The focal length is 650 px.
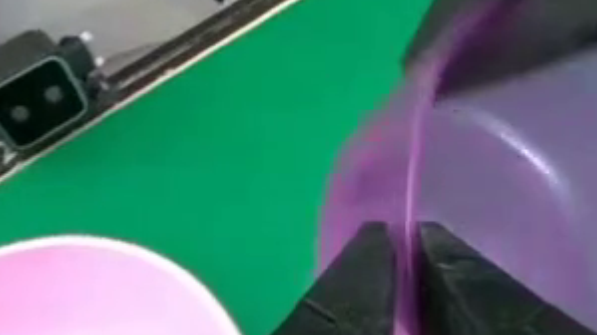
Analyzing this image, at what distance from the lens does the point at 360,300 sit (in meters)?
0.077

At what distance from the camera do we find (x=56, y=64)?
0.333 metres

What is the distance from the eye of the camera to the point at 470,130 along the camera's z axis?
0.508 ft

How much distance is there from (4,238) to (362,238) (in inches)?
11.08

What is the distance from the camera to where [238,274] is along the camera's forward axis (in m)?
0.313

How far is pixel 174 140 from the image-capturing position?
359 millimetres

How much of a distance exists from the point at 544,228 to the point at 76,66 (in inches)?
10.42

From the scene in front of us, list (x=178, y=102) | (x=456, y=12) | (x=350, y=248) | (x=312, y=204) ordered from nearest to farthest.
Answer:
(x=350, y=248)
(x=456, y=12)
(x=312, y=204)
(x=178, y=102)

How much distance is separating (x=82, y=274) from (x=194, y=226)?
0.272 ft

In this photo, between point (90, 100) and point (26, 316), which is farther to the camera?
point (90, 100)

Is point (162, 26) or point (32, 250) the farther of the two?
point (162, 26)

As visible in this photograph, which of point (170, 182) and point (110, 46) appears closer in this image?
point (170, 182)

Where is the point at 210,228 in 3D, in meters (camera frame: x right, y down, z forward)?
(-0.042, 0.030, 0.327)

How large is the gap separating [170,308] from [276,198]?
10.2 centimetres

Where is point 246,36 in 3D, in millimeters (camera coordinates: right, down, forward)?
(-31, -79, 399)

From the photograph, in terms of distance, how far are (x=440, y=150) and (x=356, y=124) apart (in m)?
0.207

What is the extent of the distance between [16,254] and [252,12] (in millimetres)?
222

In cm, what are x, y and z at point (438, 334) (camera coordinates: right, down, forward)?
(1.9, 2.2, 8.7)

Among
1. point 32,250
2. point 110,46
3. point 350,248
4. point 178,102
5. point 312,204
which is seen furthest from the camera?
point 110,46

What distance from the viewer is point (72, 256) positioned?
9.75 inches

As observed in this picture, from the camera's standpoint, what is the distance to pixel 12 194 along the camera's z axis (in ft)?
1.139

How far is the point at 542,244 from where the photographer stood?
0.514 feet

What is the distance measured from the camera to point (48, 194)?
0.345 metres
